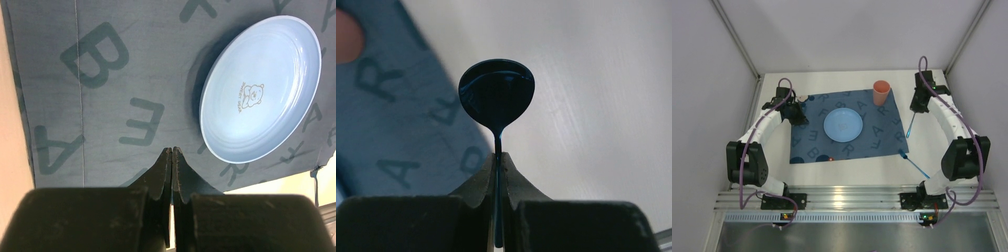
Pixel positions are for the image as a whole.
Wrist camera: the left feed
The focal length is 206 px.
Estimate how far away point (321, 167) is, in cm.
48.2
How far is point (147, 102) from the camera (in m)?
0.23
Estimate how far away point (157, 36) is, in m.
0.20
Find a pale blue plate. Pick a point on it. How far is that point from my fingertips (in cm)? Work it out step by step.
Where the fingertips would meet: at (171, 152), depth: about 14.9 cm
Pale blue plate: at (261, 89), depth: about 29.1 cm
Forward = object depth - fingertip depth = 29.1 - 14.9 = 14.2 cm
Right of the fingertips: about 12.8 cm
Down from the fingertips: about -7.2 cm
Distance = sqrt(forward^2 + right^2 + down^2) = sqrt(14.2^2 + 12.8^2 + (-7.2)^2) = 20.4 cm
